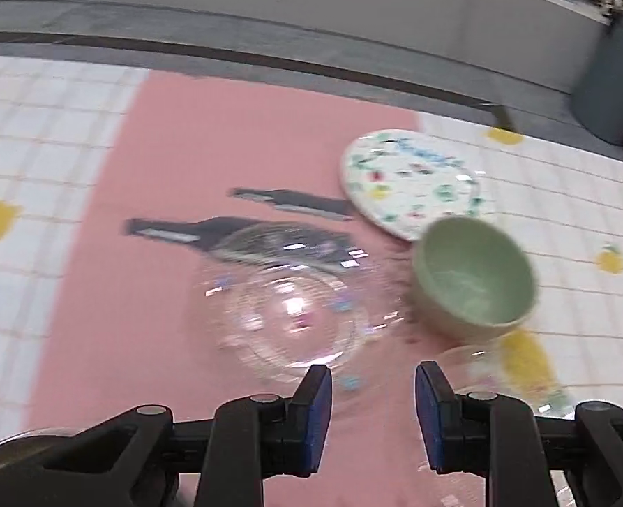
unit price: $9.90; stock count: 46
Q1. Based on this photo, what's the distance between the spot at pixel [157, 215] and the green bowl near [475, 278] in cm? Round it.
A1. 25 centimeters

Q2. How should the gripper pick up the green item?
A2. Grip it gently by the rim, with one finger inside and one outside, and keep it level as it lifts.

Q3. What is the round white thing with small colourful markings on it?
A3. It looks like a white plate with a colourful pattern.

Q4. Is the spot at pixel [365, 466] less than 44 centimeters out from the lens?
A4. yes

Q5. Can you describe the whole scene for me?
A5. Several dishes sit on a surface covered in pink and in white with a grid pattern, including clear dishes, a green bowl and a patterned white plate. Two dark, long objects lie near the middle, partly by a clear dish. The black fingers of a gripper reach in from the bottom, and the picture is a little blurry.

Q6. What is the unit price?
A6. The unit price is $9.90.

